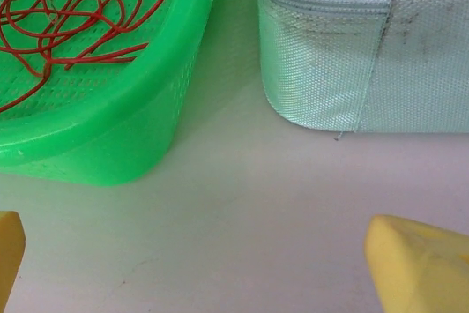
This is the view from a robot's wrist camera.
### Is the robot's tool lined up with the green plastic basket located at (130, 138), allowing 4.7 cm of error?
Yes.

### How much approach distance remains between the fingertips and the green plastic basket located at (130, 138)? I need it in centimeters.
~6.0 cm.

